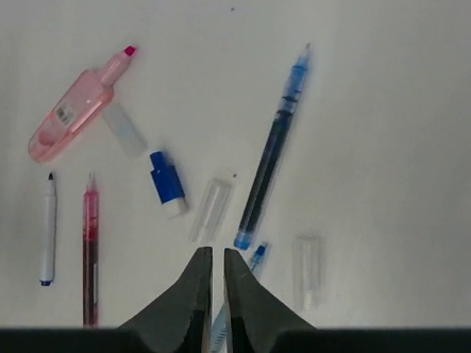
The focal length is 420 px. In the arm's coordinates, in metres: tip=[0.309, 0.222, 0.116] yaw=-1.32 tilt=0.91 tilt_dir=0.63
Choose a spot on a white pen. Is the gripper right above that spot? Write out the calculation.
White pen: pixel (46, 279)
Where the gripper would land: (295, 230)
Offset right in the picture ≈ -0.195 m
Offset up in the picture ≈ -0.046 m
Picture right, in the arm's axes = (cos(yaw), sin(yaw)) = (cos(-1.32), sin(-1.32)) = (0.248, -0.969)
Picture up, in the arm's axes = (-sin(yaw), cos(yaw)) = (0.969, 0.248)
Move = offset right × picture right + offset up × picture up = -0.195 × (0.248, -0.969) + (-0.046) × (0.969, 0.248) = (-0.093, 0.178) m
Goal = tip + move = (0.309, 0.222) + (-0.093, 0.178) = (0.216, 0.400) m
Distance to move = √((-0.093)² + 0.178²) = 0.201 m
Lined up (within 0.02 m)? 0.201 ≥ 0.02, so no
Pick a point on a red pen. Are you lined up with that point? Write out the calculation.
Red pen: pixel (91, 197)
Where the gripper would land: (295, 230)
Offset right in the picture ≈ -0.148 m
Offset up in the picture ≈ 0.018 m
Picture right, in the arm's axes = (cos(yaw), sin(yaw)) = (cos(-1.32), sin(-1.32)) = (0.248, -0.969)
Picture up, in the arm's axes = (-sin(yaw), cos(yaw)) = (0.969, 0.248)
Move = offset right × picture right + offset up × picture up = -0.148 × (0.248, -0.969) + 0.018 × (0.969, 0.248) = (-0.019, 0.148) m
Goal = tip + move = (0.309, 0.222) + (-0.019, 0.148) = (0.290, 0.370) m
Distance to move = √((-0.019)² + 0.148²) = 0.149 m
Lined up (within 0.02 m)? 0.149 ≥ 0.02, so no
